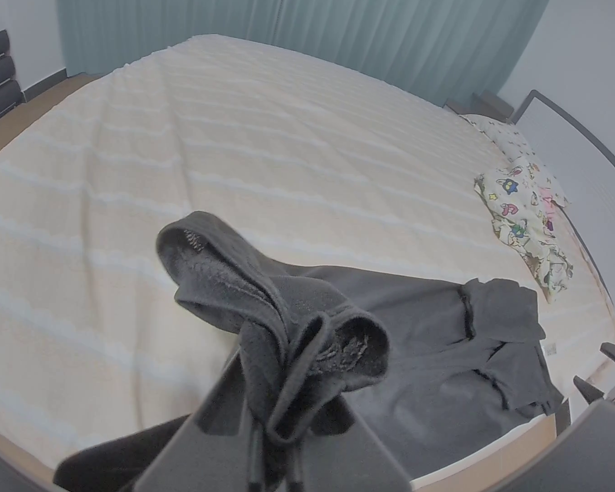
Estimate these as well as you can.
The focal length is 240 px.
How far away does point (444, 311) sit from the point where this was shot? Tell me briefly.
Maybe 0.262 m.
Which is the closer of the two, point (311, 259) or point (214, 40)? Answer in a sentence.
The nearer one is point (311, 259).
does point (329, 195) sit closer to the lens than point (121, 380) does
no
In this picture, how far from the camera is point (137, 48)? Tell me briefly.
0.970 m.
